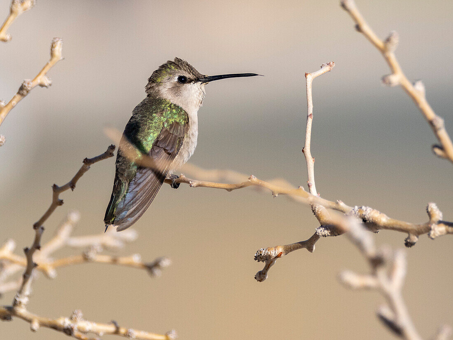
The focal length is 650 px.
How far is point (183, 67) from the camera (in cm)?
21.3
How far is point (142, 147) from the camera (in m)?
0.20
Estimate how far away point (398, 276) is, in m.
0.09
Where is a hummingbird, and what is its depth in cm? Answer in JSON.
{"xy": [158, 139], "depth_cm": 19.8}
